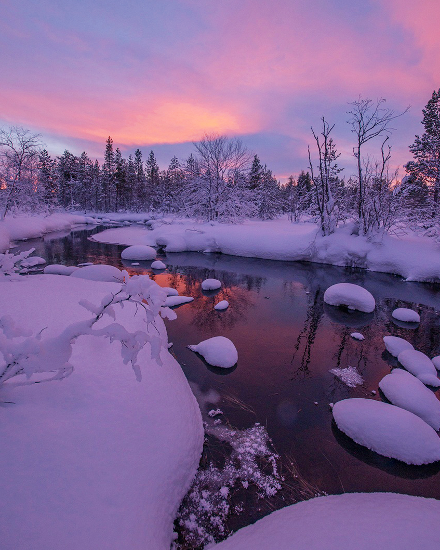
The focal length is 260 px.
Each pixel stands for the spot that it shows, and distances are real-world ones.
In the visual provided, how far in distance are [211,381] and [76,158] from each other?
64834 mm

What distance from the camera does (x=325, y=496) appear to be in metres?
2.99

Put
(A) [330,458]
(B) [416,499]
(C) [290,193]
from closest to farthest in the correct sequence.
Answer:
(B) [416,499]
(A) [330,458]
(C) [290,193]

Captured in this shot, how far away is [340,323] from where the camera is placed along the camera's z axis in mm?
8150

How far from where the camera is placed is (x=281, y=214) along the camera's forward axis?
146 feet

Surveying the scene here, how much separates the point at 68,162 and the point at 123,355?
2507 inches

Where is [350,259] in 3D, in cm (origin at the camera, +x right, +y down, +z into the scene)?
(787, -94, 1543)

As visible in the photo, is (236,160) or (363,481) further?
(236,160)

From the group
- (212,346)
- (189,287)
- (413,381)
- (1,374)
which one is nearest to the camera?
(1,374)

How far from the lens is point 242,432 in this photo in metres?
4.01

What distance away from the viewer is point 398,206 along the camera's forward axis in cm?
1440

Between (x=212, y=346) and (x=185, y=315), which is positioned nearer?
(x=212, y=346)

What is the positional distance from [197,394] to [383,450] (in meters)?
2.92

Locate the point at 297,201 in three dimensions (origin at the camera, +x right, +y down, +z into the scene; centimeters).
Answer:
(1143, -1083, 3760)

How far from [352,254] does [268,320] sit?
9.82 m

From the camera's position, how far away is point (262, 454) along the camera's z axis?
12.0 ft

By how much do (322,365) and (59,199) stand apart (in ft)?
200

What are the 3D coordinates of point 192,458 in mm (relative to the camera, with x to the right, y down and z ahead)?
(-321, 2249, 3393)

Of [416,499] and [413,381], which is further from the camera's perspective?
[413,381]

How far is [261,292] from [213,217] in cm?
1482

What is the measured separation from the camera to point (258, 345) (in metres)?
6.62

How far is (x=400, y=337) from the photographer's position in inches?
285

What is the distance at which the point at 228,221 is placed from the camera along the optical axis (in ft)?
78.4
